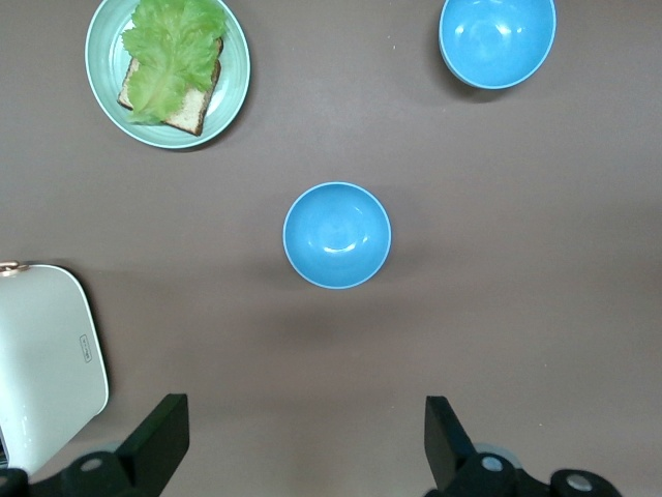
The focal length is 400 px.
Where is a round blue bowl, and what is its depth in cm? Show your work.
Pixel: (336, 230)
Opposite edges: (282, 235), (390, 235)
Size in pixels = 390 − 282 = 108 px
Physical size ≈ 13.5 cm
Distance from the camera = focal length × physical size ÷ size in pixels = 400 × 13.5 ÷ 108 = 50.0 cm
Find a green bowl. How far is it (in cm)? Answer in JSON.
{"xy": [107, 57], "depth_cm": 49.2}
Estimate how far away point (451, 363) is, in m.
0.587
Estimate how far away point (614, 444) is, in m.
0.615
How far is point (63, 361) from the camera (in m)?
0.484
